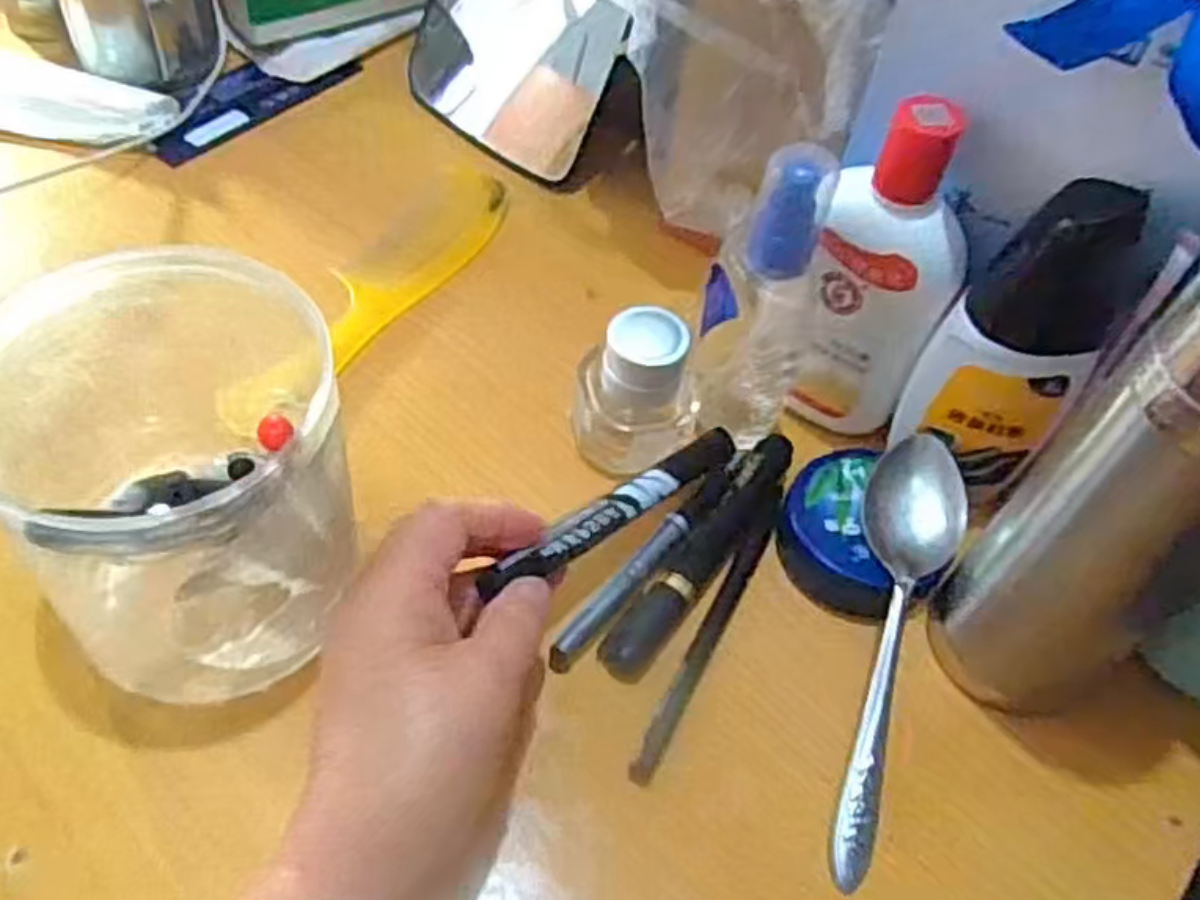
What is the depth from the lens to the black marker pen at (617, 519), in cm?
38.1
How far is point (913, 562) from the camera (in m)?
0.349
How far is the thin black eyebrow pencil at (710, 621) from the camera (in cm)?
37.7
